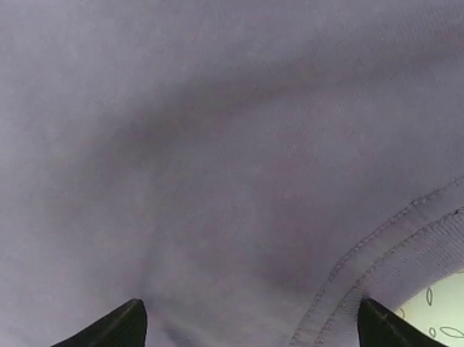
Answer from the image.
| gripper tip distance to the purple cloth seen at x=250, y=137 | 0.05 m |
